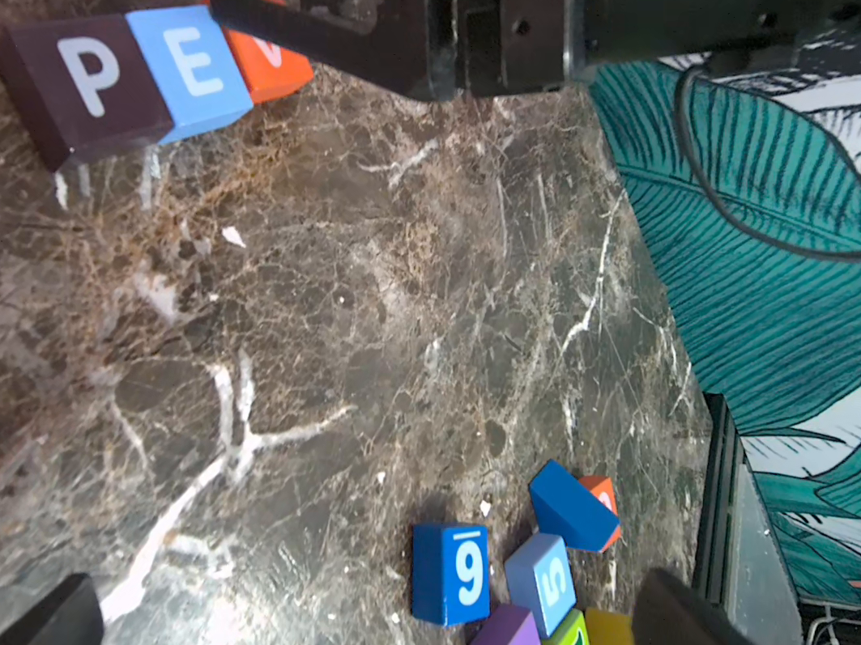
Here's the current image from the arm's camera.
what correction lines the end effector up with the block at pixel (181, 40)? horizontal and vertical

left by 5.1 cm, then up by 7.8 cm

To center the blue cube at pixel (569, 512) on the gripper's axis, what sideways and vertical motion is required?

right by 9.8 cm, then down by 11.8 cm

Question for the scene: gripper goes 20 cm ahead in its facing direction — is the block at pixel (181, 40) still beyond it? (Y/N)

N

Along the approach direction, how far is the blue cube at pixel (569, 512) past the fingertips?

12.5 cm

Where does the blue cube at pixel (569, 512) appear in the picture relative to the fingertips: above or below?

above

